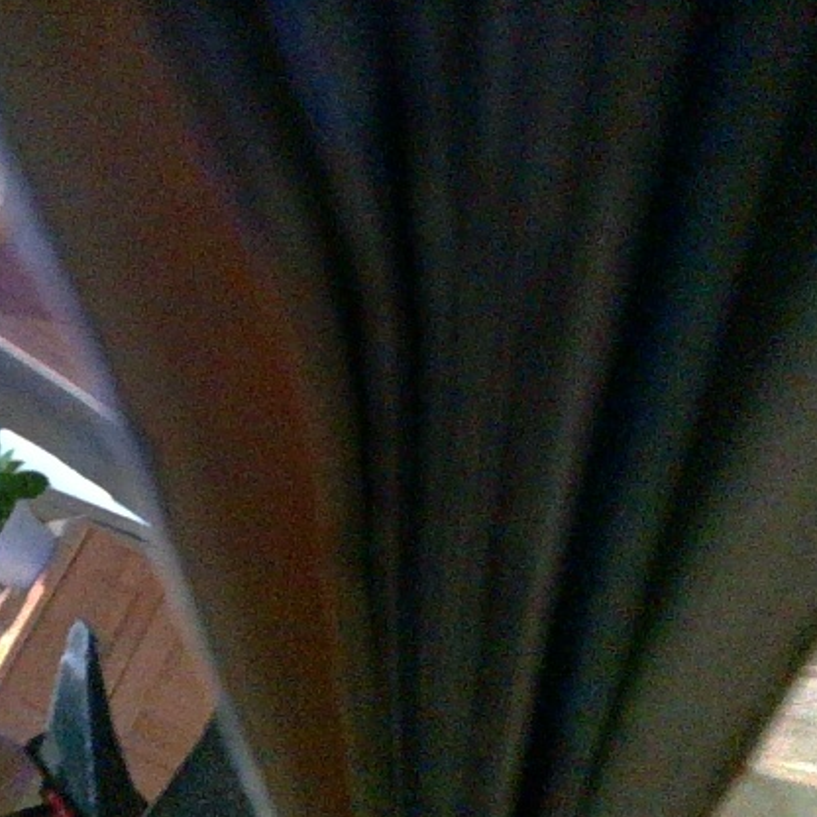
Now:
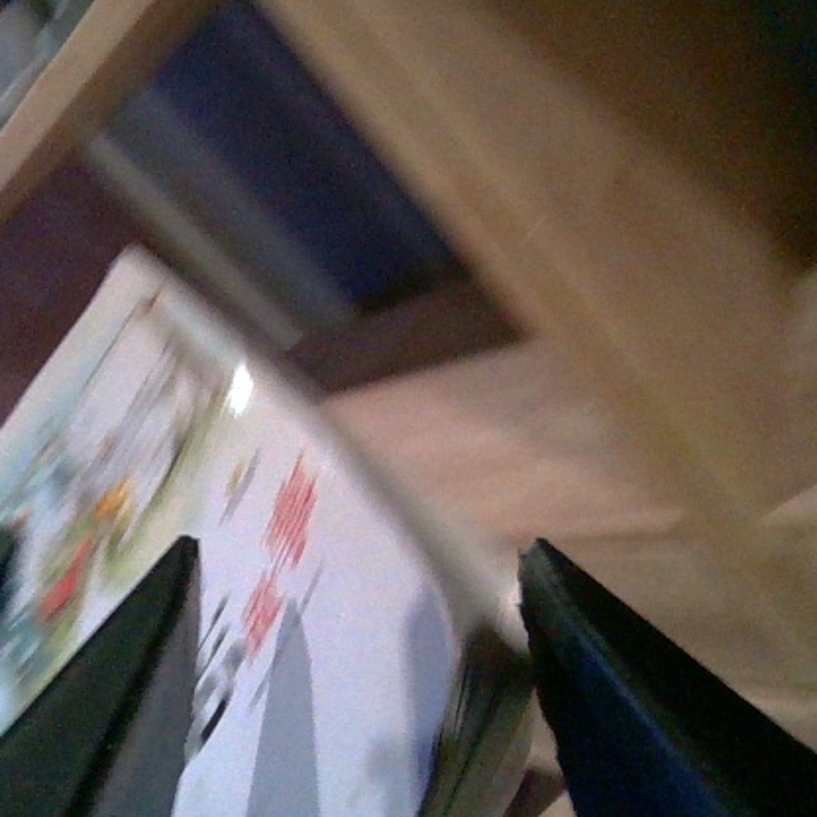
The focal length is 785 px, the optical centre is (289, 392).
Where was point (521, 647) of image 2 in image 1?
on the gripper
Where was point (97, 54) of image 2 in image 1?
out of view
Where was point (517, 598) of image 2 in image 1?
on the gripper
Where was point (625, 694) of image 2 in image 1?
on the gripper
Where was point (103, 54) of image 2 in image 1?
out of view
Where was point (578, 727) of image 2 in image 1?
on the gripper
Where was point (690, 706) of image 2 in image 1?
on the gripper
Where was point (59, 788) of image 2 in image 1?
on the gripper
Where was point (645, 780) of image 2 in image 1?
on the gripper
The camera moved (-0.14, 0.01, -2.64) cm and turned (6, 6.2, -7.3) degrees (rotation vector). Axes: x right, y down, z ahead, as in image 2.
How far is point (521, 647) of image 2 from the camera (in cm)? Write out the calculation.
Same point in image 1: it moves with the camera, so can't triangulate
Depth by eye: about 10.1 cm
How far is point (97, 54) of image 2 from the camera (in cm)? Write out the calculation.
Same point in image 1: out of view, so can't triangulate
Depth by eye: about 31.8 cm
